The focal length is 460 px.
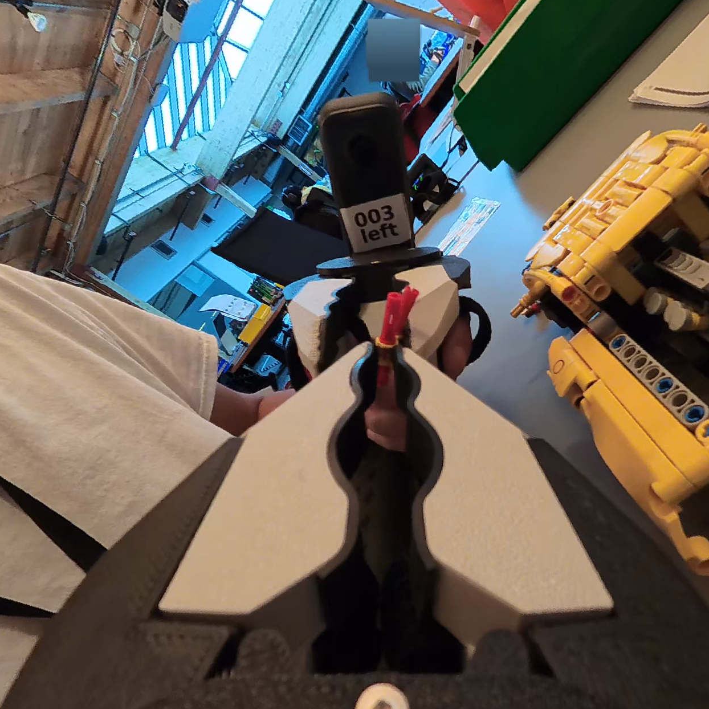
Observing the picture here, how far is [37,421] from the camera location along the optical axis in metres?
0.33

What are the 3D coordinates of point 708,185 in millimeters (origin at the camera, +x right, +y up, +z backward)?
(120, 56, -152)

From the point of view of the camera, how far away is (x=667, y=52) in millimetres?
396

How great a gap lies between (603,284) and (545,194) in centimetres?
30.6

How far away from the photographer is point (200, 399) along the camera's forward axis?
45.8 centimetres

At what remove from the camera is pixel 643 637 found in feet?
0.18

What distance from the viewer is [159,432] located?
0.37m

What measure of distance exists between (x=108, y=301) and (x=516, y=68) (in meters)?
0.46

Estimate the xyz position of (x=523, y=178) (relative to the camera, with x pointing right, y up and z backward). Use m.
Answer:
(0.190, 0.190, -0.518)

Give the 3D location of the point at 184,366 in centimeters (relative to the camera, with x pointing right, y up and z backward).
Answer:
(-16.2, -1.7, -46.1)

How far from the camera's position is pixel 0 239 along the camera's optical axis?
17.334ft

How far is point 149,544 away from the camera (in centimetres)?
7.4

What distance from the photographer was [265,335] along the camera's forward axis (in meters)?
3.75

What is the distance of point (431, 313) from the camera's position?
17.6 centimetres
